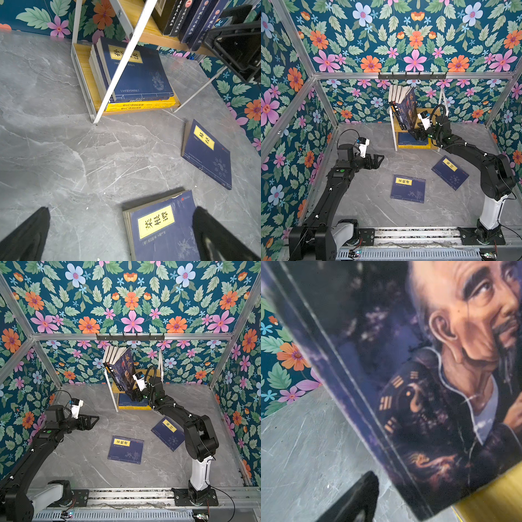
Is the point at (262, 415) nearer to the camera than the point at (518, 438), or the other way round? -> point at (518, 438)
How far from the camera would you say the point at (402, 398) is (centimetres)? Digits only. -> 7.9
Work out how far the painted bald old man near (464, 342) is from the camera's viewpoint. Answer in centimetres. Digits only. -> 7.0
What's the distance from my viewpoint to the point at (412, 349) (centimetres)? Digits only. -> 7.2
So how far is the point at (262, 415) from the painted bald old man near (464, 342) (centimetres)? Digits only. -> 74.6
